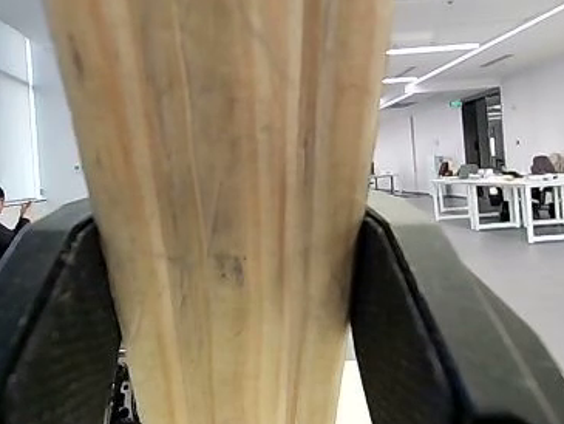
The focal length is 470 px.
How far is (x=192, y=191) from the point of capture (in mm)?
67

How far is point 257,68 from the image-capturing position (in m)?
0.062

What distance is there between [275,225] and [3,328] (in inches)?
1.55

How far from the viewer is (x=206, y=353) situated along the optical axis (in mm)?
80

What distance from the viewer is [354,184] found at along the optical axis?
0.243 feet

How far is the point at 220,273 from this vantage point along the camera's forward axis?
7.3 centimetres

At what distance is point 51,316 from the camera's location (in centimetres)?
6.3

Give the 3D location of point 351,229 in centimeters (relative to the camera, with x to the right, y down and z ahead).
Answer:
(1.1, 0.3, 7.9)

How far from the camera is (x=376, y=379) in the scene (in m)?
0.079

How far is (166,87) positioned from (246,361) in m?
0.048

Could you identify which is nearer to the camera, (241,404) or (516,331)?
(516,331)

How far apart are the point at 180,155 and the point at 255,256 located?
2.0cm

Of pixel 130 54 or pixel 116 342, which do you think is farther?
pixel 116 342

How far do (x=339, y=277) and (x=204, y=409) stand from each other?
0.111 ft

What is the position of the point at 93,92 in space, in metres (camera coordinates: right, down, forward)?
(-0.026, -0.016, 0.060)

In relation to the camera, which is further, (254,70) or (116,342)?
(116,342)

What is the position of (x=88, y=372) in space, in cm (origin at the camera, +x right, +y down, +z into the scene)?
(-3.1, 2.5, 7.4)

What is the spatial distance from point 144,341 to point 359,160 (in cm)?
4.7

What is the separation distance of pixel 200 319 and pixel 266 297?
0.45 inches

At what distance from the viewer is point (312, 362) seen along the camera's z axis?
0.088 metres

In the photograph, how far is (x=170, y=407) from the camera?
8.6 centimetres
